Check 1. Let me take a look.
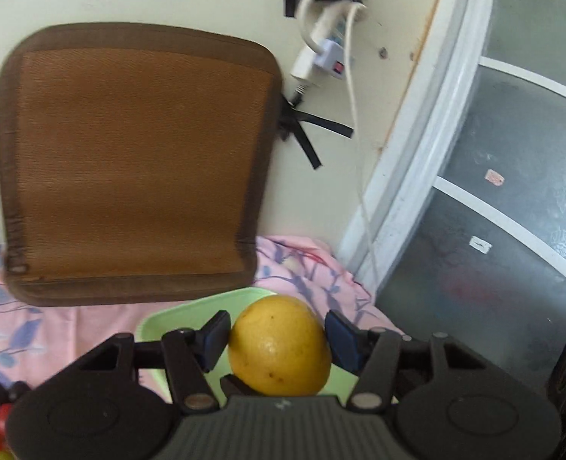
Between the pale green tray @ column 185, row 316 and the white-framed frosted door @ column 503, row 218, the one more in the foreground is the pale green tray.
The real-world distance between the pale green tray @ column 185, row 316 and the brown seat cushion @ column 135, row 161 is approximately 197 mm.
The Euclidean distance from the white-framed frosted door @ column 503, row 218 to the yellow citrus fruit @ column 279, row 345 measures 452 mm.
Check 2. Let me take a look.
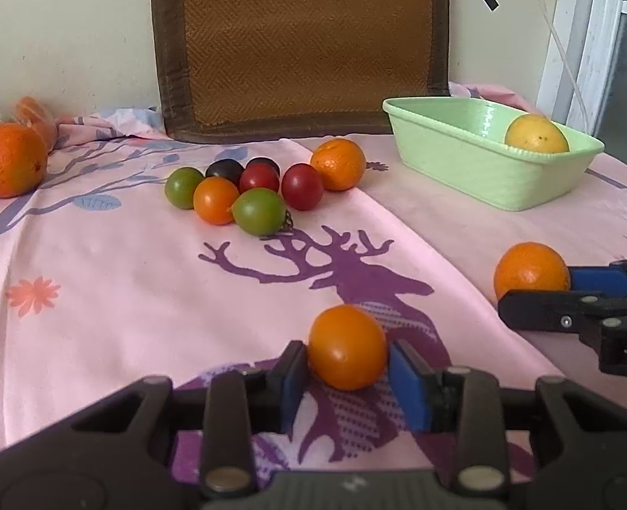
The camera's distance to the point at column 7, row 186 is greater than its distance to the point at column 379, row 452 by 137 mm.
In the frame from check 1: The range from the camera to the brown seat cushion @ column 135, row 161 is 306 mm.
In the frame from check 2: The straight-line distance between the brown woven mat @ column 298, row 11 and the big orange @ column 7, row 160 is 359 mm.
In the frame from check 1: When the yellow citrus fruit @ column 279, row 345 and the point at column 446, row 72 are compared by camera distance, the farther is the point at column 446, row 72.
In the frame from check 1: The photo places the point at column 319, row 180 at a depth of 508 mm.
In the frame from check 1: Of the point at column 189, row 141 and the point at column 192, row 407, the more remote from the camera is the point at column 189, row 141.
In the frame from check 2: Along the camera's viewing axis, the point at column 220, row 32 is 438 mm out.
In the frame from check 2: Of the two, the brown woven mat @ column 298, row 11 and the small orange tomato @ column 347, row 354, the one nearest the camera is the small orange tomato.
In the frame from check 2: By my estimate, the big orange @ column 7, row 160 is 267 mm from the camera.
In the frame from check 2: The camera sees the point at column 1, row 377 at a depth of 144 mm.
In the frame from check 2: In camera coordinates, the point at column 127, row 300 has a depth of 198 mm.
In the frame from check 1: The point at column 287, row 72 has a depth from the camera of 364 mm.
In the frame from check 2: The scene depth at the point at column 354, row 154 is 301 mm.
